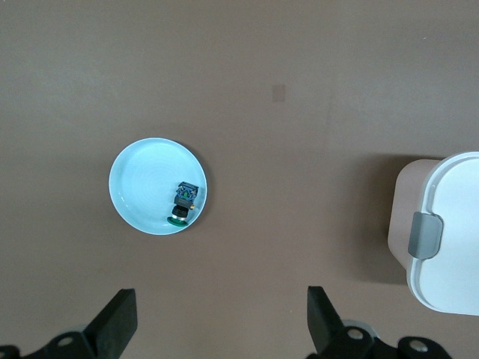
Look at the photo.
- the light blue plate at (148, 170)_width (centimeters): 18.2
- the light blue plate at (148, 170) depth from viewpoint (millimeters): 545
